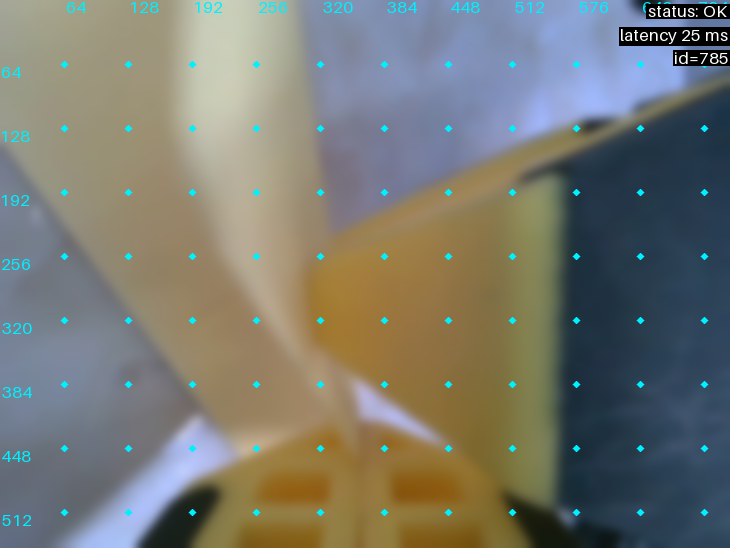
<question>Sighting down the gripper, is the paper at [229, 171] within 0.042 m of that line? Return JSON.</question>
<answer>{"result": false}</answer>
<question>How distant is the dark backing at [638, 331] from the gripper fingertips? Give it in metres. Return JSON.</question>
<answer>{"result_m": 0.071}</answer>
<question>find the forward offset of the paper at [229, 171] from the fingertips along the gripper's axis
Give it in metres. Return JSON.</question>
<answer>{"result_m": 0.032}</answer>
